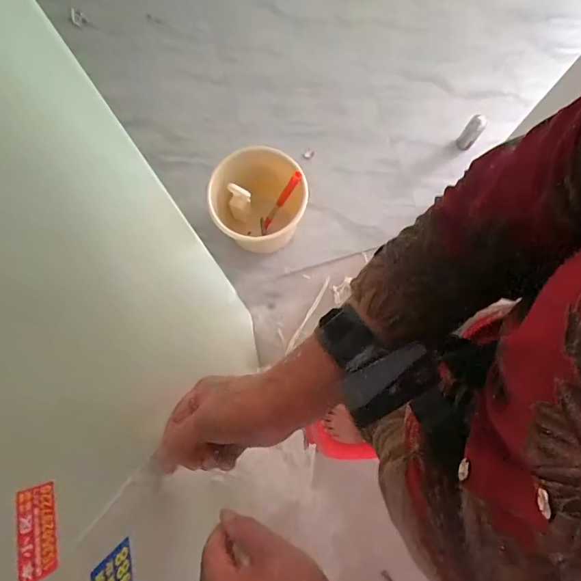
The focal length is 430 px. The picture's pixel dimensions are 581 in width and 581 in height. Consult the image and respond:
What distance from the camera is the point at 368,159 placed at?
187.7 cm

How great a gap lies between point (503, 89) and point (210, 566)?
2.31 metres

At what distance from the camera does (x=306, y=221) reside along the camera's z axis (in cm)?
179.6

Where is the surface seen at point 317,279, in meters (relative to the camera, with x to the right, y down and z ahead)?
(0.112, -0.044, 1.784)

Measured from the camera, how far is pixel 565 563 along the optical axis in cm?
17.0

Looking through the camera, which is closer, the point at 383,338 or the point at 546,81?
the point at 383,338

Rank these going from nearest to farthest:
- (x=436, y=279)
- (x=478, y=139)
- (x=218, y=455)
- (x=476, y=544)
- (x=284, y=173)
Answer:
(x=476, y=544) → (x=436, y=279) → (x=218, y=455) → (x=284, y=173) → (x=478, y=139)

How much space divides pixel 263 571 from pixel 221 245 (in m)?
1.51

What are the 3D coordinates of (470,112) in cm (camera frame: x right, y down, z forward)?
(76.3, -75.4, 182.8)

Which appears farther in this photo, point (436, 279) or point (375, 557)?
point (375, 557)

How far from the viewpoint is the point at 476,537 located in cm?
23.2

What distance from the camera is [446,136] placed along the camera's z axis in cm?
183.9

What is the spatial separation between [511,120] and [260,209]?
115.2cm

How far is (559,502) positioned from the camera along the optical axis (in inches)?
6.87

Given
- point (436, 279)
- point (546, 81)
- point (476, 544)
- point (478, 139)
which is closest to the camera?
point (476, 544)

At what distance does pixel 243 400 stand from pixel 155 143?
69.54 inches

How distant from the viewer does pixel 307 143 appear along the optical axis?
6.141ft

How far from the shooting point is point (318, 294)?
177.0 centimetres

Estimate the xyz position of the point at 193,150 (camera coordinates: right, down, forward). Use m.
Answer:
(-0.425, -0.615, 1.898)

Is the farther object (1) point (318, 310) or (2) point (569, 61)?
(2) point (569, 61)

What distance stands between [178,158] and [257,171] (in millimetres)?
489

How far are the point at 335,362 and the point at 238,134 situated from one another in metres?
1.76

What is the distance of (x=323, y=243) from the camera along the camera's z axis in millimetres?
1798
